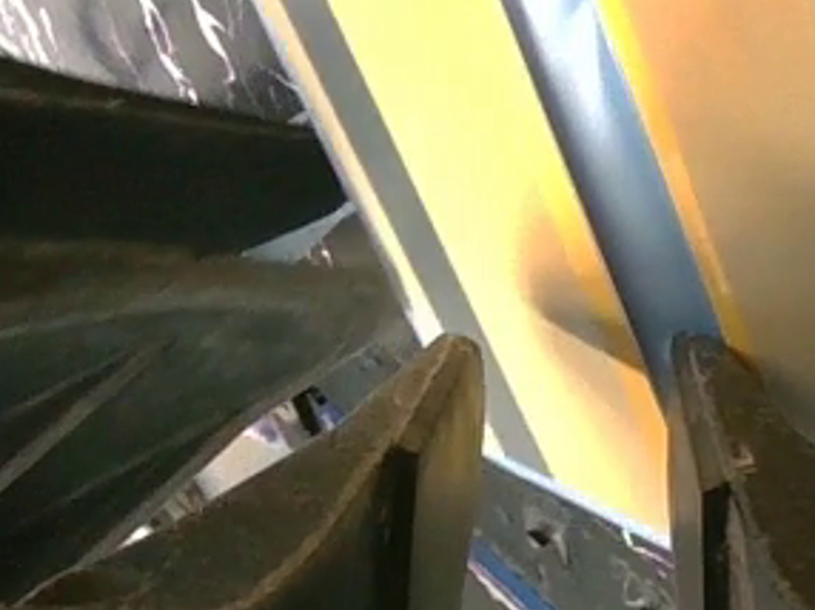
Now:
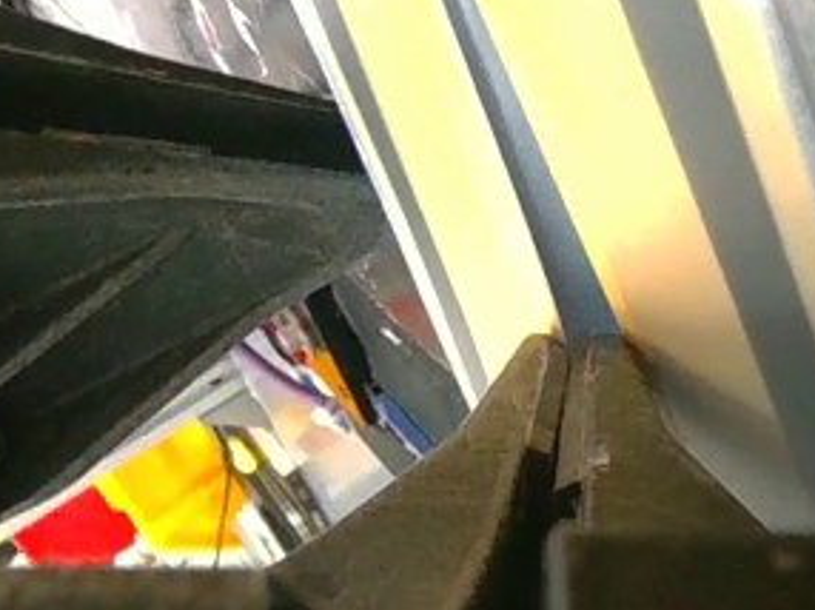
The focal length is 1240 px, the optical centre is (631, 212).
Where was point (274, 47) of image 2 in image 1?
[249, 53]
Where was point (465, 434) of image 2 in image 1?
moved
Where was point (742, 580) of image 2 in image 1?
on the gripper
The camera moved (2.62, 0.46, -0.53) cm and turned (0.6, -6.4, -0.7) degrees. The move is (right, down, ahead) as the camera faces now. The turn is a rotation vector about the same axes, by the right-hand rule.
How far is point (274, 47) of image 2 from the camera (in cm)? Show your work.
Match in image 1: (249, 53)
Lens distortion: small
With the camera's turn undone = (249, 53) rotated by (-0.6, 6.4, 0.7) degrees = (398, 67)
Disparity in x = 398 - 274 = 124 px
Pixels from centre = 398 - 631 = -233 px
Depth = (focal length · move right - pixels from centre · move ahead) / disparity = (1240 · 2.62 - (-233) · (-0.53)) / 124 = (3248.8 - 123.49) / 124 = 3125.31 / 124 = 25.2 cm
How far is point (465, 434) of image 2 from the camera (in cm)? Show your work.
Match in image 1: it moved, so can't triangulate
Depth by eye ≈ 10.8 cm
